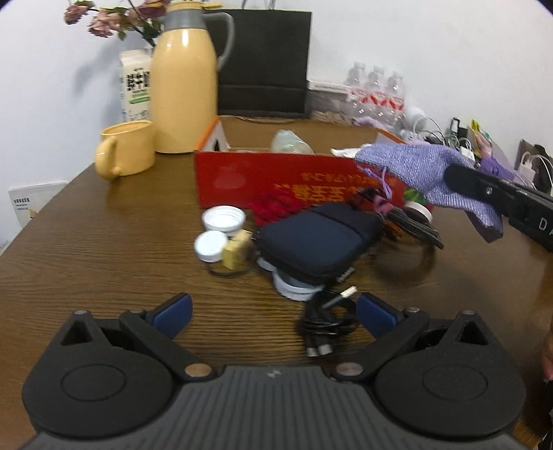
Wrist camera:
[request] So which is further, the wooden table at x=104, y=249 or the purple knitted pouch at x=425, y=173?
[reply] The wooden table
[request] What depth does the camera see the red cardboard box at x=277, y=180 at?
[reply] Approximately 28.3cm
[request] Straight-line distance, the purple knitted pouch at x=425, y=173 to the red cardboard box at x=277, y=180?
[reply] Approximately 16.6cm
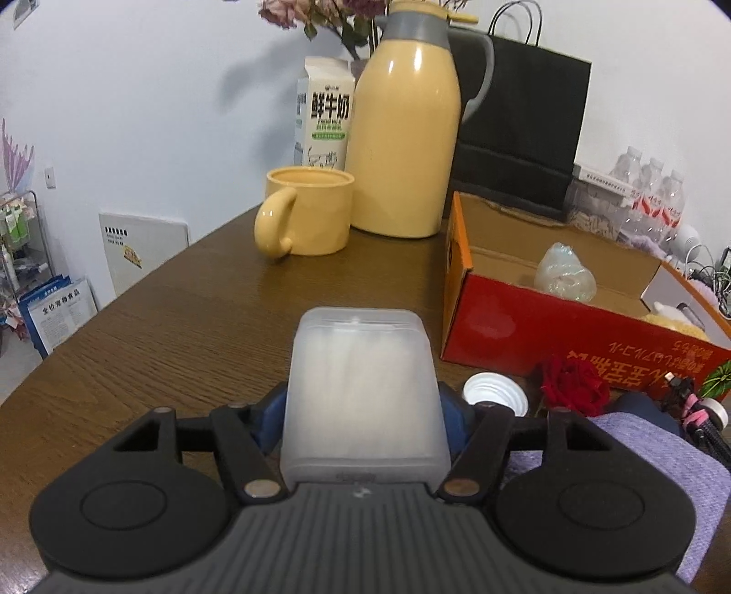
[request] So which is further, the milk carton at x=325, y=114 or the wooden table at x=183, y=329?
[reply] The milk carton
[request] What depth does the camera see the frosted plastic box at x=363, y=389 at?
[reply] Approximately 11.5cm
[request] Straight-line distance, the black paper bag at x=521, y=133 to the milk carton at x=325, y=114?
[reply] Approximately 30.4cm
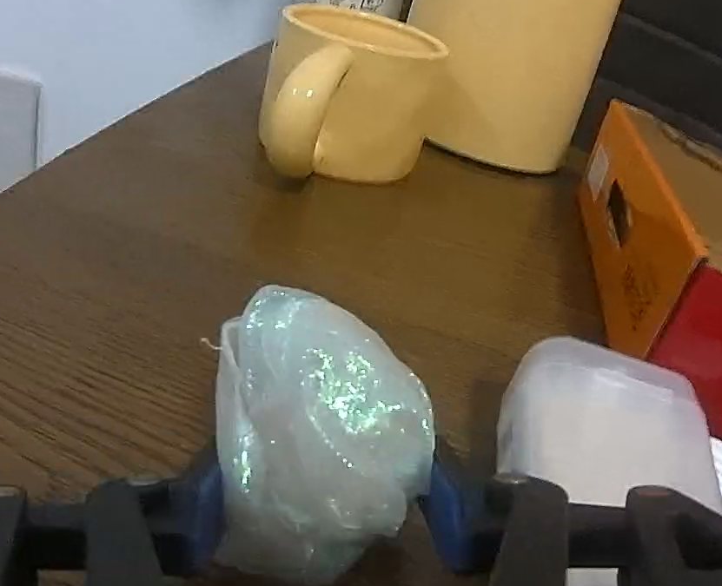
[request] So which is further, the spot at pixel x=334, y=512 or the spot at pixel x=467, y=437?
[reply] The spot at pixel x=467, y=437
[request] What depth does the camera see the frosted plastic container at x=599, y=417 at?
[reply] Approximately 17.0cm
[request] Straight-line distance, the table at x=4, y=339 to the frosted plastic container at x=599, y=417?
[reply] Approximately 18.6cm
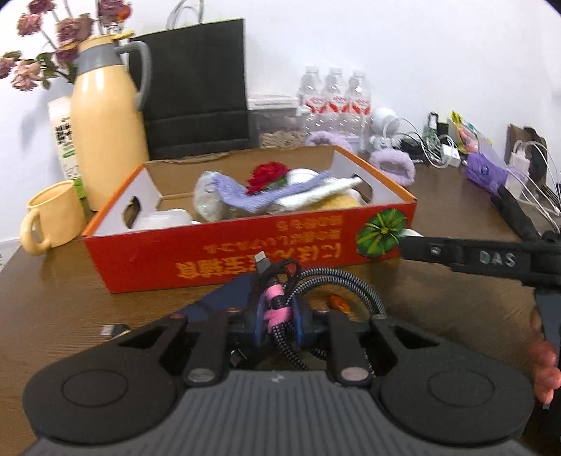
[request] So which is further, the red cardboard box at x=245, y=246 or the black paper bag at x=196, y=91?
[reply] The black paper bag
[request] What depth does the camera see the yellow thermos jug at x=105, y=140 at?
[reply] Approximately 33.8cm
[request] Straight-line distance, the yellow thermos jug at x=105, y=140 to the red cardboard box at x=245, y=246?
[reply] Approximately 32.1cm
